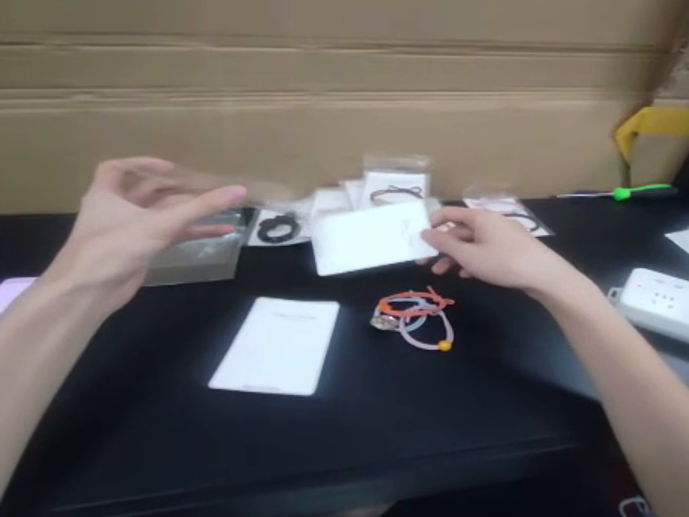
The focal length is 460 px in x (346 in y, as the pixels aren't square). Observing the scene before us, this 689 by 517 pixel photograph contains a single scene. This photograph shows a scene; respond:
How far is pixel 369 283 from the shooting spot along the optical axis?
17.05 inches

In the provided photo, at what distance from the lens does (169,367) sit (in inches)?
14.06

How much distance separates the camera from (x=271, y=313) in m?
0.402

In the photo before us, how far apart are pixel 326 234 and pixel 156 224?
5.92 inches

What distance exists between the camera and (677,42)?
45.7 cm

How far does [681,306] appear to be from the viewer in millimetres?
362

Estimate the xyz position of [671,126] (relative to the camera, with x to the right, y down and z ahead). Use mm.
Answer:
(411, -218, 514)

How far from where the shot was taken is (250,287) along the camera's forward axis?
0.433 meters

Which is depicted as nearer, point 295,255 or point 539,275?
point 539,275

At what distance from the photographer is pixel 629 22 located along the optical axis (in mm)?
443

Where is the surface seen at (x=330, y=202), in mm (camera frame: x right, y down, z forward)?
(-14, -84, 522)

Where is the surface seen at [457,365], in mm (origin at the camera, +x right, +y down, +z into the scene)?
(86, 105, 350)

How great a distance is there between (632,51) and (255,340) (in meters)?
0.567

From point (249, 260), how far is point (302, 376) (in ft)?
0.572

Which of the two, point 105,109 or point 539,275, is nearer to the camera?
point 539,275

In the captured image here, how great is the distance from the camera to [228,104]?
47.9 cm

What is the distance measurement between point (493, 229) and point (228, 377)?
0.767 feet

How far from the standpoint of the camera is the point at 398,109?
0.497m

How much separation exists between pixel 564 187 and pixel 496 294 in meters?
0.281

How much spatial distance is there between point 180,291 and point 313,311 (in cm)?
12.1
